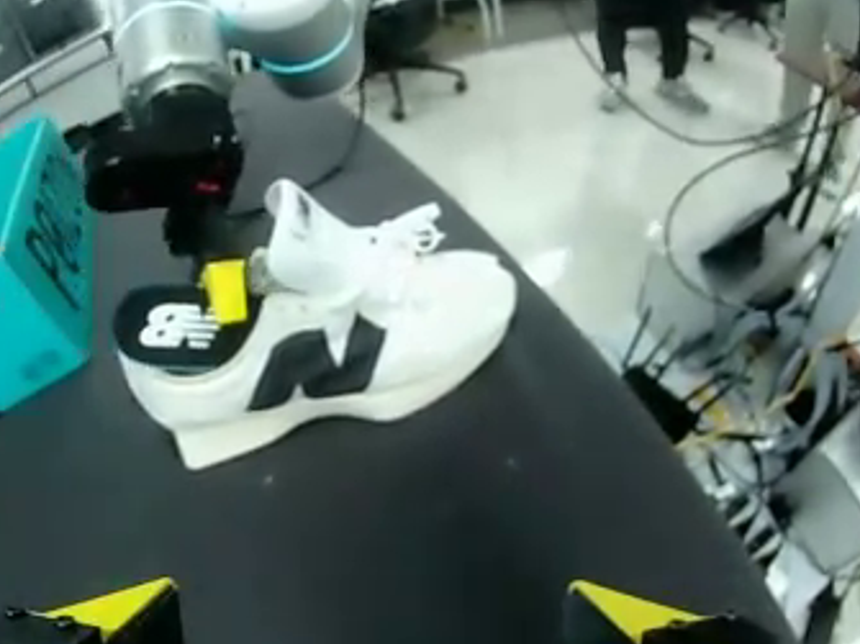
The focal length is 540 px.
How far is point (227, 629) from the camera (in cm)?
32.2
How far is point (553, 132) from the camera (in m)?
1.95
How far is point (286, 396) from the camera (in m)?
0.36
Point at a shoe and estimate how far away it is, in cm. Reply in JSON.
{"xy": [378, 324], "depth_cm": 36.3}
